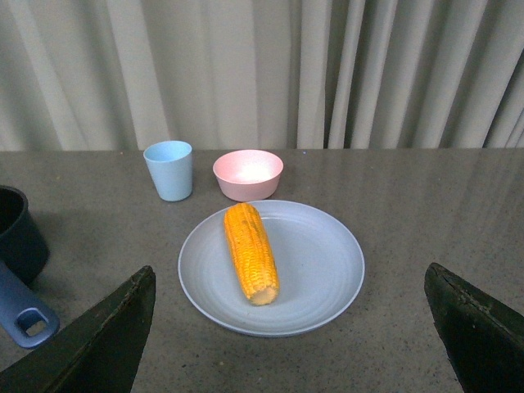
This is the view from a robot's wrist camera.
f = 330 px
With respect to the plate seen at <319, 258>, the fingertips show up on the left side of the frame.
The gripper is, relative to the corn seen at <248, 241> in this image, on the right.
